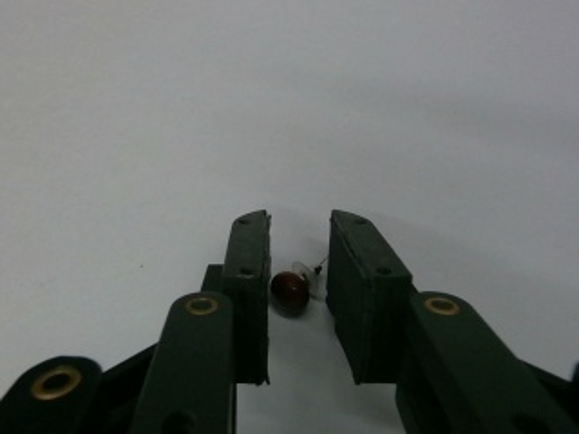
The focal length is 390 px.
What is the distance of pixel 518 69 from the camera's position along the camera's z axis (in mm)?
146

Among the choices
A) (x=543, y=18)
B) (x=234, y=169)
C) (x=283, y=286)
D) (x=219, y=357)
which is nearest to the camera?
(x=219, y=357)

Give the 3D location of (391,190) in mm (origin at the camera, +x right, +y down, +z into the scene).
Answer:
(32, -8, 126)

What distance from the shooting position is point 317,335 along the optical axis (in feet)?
0.352

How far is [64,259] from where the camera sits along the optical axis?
0.118m

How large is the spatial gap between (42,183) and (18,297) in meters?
0.040

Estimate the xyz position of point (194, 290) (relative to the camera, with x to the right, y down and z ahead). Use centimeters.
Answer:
(-2.8, 2.1, 11.3)

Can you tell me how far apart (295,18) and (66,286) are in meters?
0.132

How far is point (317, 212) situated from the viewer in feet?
0.403

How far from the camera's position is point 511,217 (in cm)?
12.1

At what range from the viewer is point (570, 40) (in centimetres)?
15.1

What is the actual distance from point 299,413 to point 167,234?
64 millimetres

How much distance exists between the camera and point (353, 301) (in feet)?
0.253

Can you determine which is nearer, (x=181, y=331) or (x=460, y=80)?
(x=181, y=331)

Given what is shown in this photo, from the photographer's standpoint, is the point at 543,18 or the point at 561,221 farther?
the point at 543,18

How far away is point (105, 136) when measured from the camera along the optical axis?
138 millimetres

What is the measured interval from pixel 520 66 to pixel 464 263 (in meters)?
0.082
